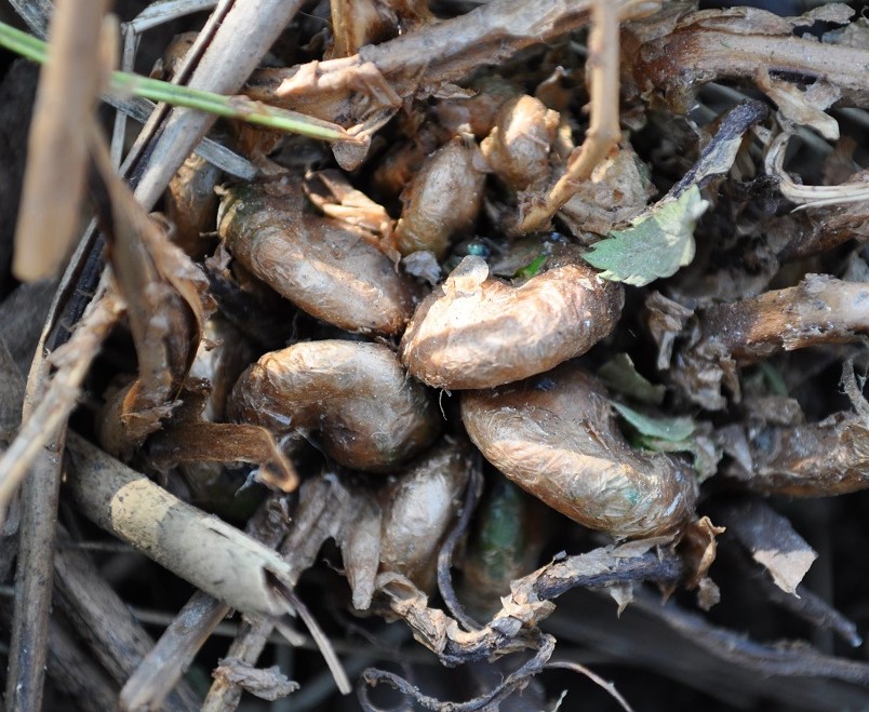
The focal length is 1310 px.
Input: What's the grasp width for the dried plant stem at 177,533?
Output: 0.7 cm
Input: Can I get the width of the green leaf fragment at 651,242?
Output: 0.7 cm
Input: Tell me the distance from the camera to the dried plant stem at 177,533.
Output: 14.1 cm
